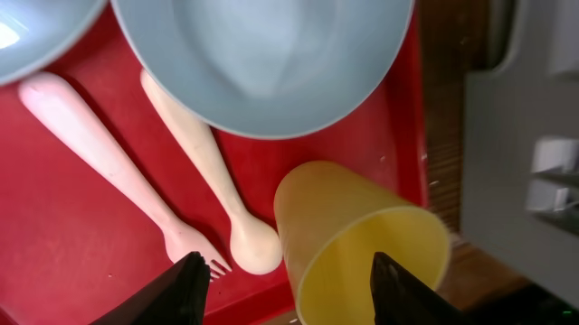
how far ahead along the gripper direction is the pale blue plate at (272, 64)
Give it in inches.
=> around 4.0 inches
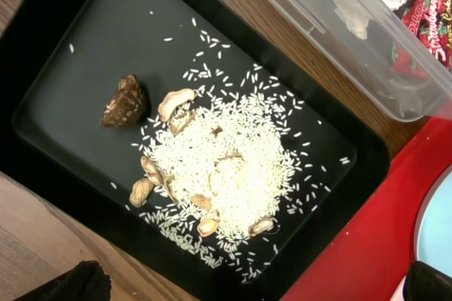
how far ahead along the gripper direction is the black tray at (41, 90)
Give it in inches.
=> around 6.9 inches
